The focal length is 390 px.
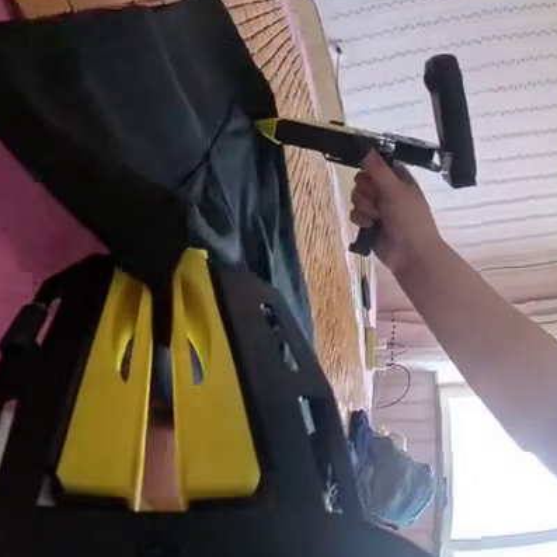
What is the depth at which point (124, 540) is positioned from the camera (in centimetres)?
4.7

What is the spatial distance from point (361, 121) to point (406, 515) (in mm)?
1849

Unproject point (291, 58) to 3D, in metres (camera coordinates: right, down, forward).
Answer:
(0.049, -0.487, 0.811)

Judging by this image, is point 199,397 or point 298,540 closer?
point 298,540

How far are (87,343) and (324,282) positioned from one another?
80.5 centimetres

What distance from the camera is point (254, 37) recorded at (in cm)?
53.6

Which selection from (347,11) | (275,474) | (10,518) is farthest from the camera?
(347,11)

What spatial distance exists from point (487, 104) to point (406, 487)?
1879 millimetres

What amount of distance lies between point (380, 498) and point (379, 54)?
6.359 ft

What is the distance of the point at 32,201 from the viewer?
0.17m

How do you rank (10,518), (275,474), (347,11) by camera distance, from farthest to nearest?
(347,11) > (275,474) > (10,518)

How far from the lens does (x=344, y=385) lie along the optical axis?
110.2 centimetres

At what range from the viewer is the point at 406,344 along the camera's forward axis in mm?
2527

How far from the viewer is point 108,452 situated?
2.46 inches

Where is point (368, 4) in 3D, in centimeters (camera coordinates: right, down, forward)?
(52.4, -132.1, 169.1)

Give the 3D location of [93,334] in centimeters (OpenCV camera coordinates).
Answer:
(-4.1, 1.3, 8.1)

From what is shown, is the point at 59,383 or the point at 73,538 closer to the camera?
the point at 73,538

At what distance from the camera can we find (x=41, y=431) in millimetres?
60

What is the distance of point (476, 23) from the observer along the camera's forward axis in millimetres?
1678

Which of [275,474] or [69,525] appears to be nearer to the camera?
[69,525]

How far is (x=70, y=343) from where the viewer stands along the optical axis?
0.255 feet

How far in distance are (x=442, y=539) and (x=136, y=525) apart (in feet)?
7.99
